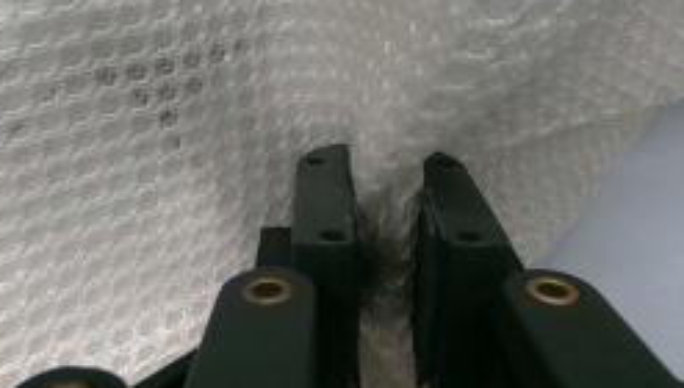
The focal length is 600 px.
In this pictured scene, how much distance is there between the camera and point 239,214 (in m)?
0.141

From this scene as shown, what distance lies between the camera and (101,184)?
0.132 meters

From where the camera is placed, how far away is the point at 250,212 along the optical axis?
141mm

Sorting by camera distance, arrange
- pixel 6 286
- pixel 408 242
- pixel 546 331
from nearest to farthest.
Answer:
pixel 546 331
pixel 408 242
pixel 6 286

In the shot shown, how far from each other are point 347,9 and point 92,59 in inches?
2.12

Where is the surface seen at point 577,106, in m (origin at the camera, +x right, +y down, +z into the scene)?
(0.049, -0.018, 0.126)

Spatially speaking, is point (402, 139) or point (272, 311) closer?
point (272, 311)

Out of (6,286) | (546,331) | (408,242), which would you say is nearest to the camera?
(546,331)

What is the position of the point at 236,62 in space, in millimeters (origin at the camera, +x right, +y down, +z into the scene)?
(-24, -30, 134)

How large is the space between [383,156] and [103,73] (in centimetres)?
6.3

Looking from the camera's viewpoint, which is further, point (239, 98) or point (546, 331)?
point (239, 98)

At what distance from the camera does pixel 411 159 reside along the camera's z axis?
0.106 meters

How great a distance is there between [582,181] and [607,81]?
0.025 m

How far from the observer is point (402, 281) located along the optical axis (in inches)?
3.74

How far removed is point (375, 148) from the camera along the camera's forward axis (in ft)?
0.356

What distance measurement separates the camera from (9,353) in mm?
126

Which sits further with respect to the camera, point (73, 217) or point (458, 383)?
point (73, 217)

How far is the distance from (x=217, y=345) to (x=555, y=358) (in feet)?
0.115

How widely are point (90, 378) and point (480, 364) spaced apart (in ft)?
0.160

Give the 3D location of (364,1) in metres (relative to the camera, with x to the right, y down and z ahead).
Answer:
(0.004, -0.037, 0.116)

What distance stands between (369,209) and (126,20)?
6.6 centimetres

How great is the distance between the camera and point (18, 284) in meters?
0.128

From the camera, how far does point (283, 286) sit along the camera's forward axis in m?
0.074
